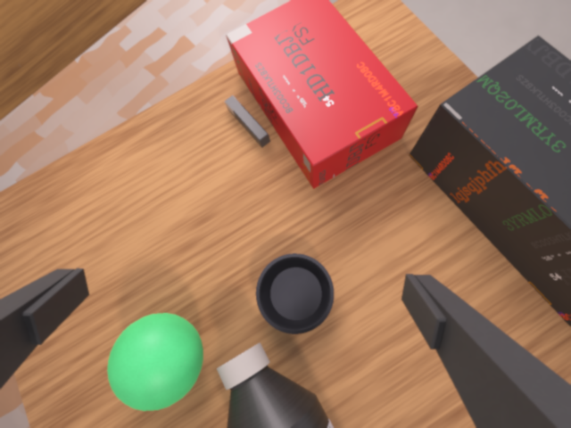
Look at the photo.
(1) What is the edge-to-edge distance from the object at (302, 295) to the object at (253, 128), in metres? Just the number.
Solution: 0.097
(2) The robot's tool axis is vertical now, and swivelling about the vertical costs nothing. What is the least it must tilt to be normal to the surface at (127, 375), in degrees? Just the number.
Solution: 12
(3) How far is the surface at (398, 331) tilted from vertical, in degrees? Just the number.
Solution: 90
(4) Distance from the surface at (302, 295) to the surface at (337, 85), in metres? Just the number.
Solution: 0.154
